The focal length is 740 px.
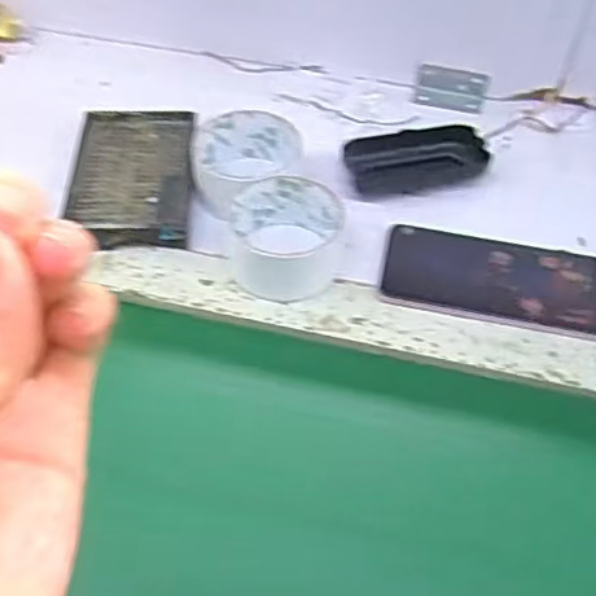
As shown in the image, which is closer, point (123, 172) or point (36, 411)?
point (36, 411)

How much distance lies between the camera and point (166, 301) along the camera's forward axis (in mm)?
502

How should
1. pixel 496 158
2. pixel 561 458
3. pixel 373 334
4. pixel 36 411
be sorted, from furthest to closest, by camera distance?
pixel 496 158
pixel 561 458
pixel 373 334
pixel 36 411

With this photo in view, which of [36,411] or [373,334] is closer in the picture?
[36,411]

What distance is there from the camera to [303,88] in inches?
25.92

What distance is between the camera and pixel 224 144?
0.588m

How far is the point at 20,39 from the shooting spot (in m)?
0.696

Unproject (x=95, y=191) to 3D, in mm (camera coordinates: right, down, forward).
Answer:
(-150, -79, 543)

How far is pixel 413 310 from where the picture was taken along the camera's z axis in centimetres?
50.4

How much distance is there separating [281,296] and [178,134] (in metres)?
0.179

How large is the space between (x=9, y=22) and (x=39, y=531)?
0.652 metres

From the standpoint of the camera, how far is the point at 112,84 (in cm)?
65.6

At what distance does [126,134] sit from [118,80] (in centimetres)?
9.6

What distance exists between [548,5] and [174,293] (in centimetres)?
38.2

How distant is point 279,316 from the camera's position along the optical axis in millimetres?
499

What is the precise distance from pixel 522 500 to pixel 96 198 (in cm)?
39.4

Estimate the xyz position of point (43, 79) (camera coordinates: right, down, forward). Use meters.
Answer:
(-0.228, -0.195, 0.657)

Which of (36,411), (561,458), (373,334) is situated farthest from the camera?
(561,458)

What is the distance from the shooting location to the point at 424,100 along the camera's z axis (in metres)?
0.647

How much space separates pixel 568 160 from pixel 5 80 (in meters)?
0.489

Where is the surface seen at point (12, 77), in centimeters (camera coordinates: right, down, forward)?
(-25.6, -19.8, 65.7)

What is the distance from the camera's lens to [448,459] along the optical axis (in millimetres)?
607

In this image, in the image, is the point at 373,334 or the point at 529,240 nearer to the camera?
the point at 373,334
